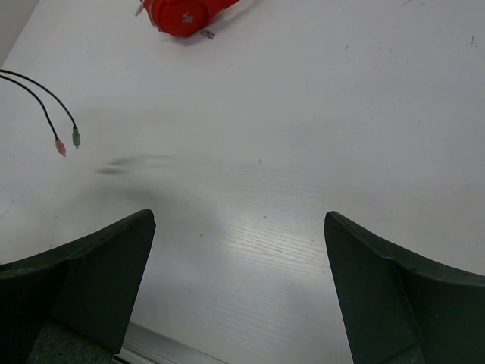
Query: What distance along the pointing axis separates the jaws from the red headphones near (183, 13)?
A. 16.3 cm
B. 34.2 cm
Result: B
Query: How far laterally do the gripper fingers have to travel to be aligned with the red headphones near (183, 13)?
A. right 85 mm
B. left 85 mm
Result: B
